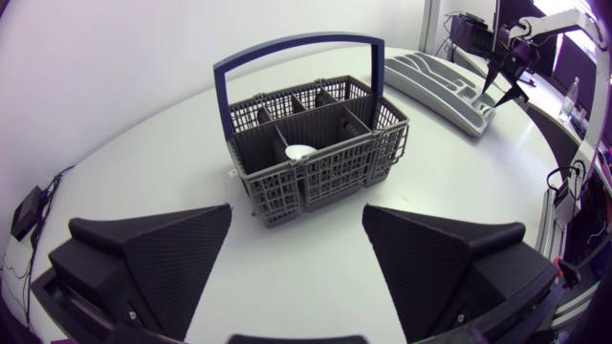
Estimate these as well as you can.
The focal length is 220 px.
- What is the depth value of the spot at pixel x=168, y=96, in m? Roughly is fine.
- About 0.56 meters.
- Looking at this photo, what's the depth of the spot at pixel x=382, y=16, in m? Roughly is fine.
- About 0.84 meters.
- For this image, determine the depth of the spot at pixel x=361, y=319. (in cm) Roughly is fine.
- About 19 centimeters.
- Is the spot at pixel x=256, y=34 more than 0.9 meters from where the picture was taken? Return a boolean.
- False
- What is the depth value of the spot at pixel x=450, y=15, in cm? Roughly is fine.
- About 97 centimeters.
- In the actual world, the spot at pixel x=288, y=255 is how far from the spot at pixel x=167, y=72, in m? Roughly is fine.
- About 0.58 meters.
